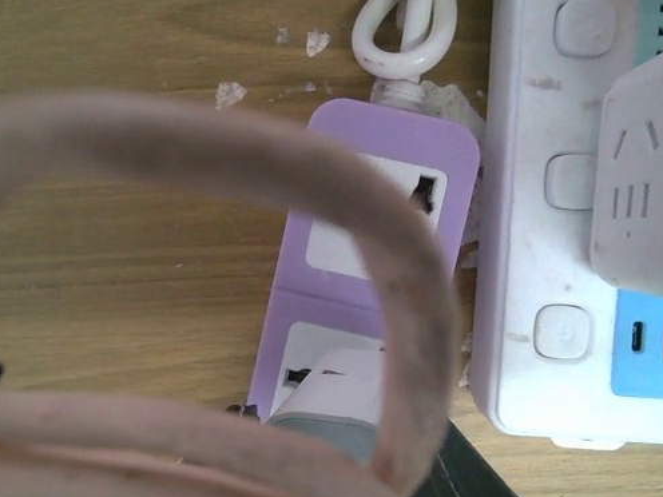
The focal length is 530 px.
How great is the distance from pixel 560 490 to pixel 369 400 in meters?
0.120

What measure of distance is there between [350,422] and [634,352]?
3.92 inches

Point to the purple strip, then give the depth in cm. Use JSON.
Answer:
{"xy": [405, 135], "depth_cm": 14.3}

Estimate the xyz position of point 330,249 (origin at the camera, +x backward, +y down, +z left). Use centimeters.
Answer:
(-14.6, 0.0, 0.0)

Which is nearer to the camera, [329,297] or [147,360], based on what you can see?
[329,297]

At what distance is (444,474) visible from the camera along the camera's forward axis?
0.068 m

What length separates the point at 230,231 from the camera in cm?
17.8

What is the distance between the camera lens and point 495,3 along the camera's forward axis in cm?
16.3

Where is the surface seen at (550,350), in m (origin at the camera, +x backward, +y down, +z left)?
(-0.144, 0.028, -0.060)

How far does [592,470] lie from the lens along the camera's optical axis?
17.5 cm

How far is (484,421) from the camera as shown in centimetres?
17.6

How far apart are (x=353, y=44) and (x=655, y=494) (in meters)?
0.180

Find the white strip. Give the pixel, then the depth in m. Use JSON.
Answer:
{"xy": [535, 246], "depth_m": 0.144}

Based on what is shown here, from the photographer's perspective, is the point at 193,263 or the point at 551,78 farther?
the point at 193,263

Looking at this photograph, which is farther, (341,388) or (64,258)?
(64,258)

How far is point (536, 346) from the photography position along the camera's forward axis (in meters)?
0.145

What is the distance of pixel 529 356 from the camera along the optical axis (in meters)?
0.145

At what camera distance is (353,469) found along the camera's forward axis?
6.7 cm

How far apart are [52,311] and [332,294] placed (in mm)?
104
